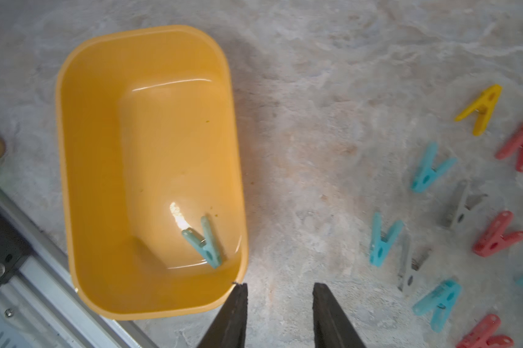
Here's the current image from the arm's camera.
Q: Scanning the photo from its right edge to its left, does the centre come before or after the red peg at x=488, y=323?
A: after
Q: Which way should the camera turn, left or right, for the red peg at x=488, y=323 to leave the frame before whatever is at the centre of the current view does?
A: left
